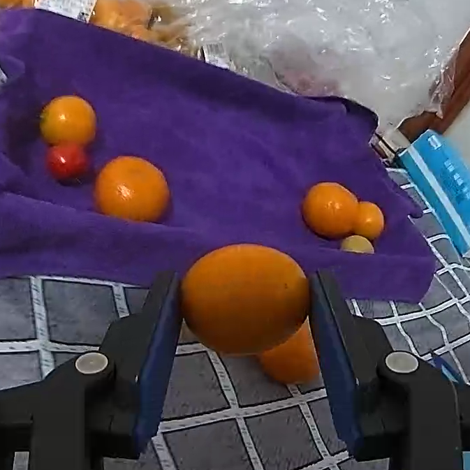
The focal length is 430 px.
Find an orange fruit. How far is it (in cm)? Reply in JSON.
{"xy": [246, 297], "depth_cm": 10.0}
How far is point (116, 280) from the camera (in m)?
0.201
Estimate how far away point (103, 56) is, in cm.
32.0
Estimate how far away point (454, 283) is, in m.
0.375
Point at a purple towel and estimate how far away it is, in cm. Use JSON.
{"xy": [238, 149], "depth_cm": 35.9}
